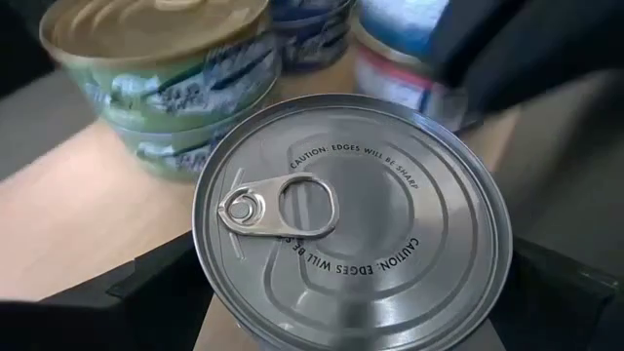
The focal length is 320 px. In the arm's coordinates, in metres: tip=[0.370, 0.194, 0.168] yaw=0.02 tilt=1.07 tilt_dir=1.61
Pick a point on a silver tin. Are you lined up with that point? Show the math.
Silver tin: pixel (352, 219)
Spot straight below the gripper: (343, 233)
Error right in the picture ≈ 0.001 m
Error up in the picture ≈ -0.009 m (as if seen from straight overhead; perspective puts the point's pixel above the landing spot)
Picture right, in the arm's axes = (cos(yaw), sin(yaw)) = (cos(0.02), sin(0.02)) = (1.000, 0.020)
Picture up, in the arm's axes = (-sin(yaw), cos(yaw)) = (-0.020, 1.000)
Move = error right * picture right + error up * picture up = 0.001 * (1.000, 0.020) + (-0.009) * (-0.020, 1.000) = (0.001, -0.009) m
New position = tip + move = (0.370, 0.194) + (0.001, -0.009) = (0.371, 0.185) m
Distance to move = sqrt(0.001^2 + (-0.009)^2) = 0.009 m
Lined up (within 0.02 m)? 0.009 < 0.02, so yes
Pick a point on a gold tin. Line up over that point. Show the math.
Gold tin: pixel (160, 44)
Spot straight below the gripper: (343, 233)
Error right in the picture ≈ -0.062 m
Error up in the picture ≈ 0.049 m
Picture right, in the arm's axes = (cos(yaw), sin(yaw)) = (cos(0.02), sin(0.02)) = (1.000, 0.020)
Picture up, in the arm's axes = (-sin(yaw), cos(yaw)) = (-0.020, 1.000)
Move = error right * picture right + error up * picture up = -0.062 * (1.000, 0.020) + 0.049 * (-0.020, 1.000) = (-0.063, 0.048) m
New position = tip + move = (0.370, 0.194) + (-0.063, 0.048) = (0.307, 0.242) m
Distance to move = sqrt((-0.063)^2 + 0.048^2) = 0.079 m
Already lined up (within 0.02 m)? 0.079 >= 0.02, so no
